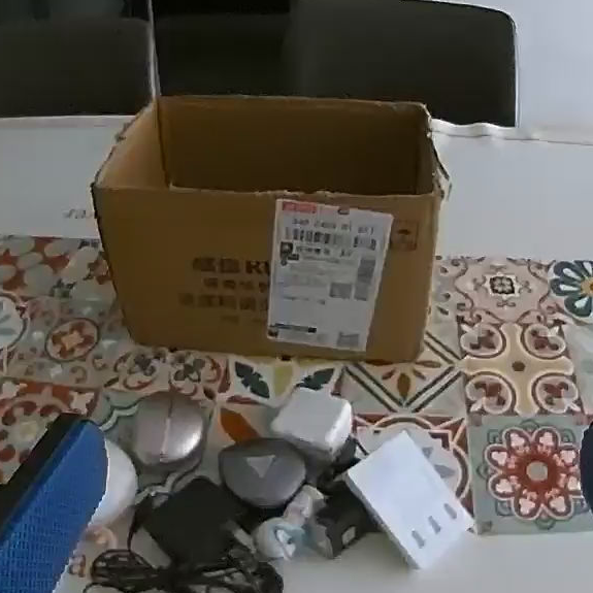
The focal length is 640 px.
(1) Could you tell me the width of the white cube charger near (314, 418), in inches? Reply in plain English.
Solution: Measured across, the white cube charger near (314, 418) comes to 2.0 in.
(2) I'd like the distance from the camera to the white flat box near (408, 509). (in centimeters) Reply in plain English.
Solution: The white flat box near (408, 509) has a depth from the camera of 35.9 cm.
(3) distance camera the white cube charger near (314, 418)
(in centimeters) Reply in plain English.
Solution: From the viewpoint of this photo, the white cube charger near (314, 418) is 41.8 cm away.
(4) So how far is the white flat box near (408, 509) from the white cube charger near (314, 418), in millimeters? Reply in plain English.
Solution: From the white flat box near (408, 509) to the white cube charger near (314, 418) it is 94 mm.
